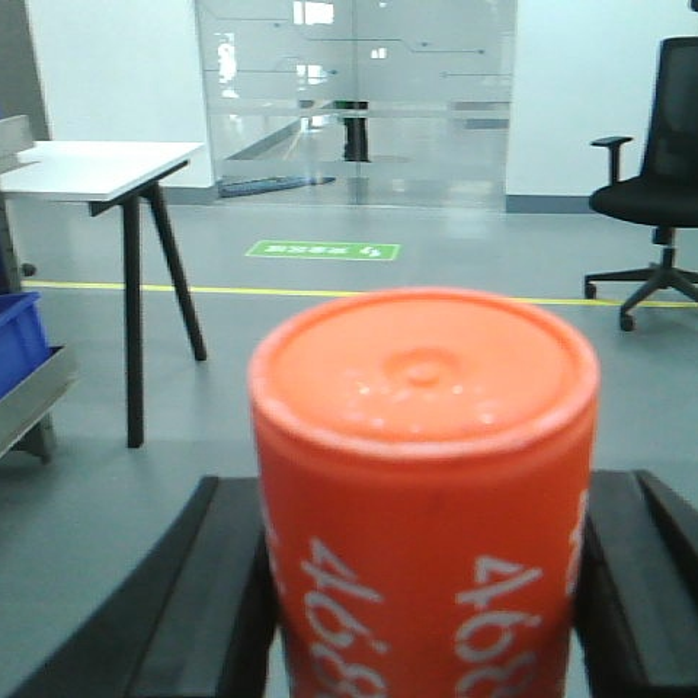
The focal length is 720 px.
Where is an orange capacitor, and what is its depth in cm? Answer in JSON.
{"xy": [422, 435], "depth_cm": 7.4}
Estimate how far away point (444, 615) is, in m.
0.08
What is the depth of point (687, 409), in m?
2.16
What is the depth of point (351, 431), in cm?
7.5
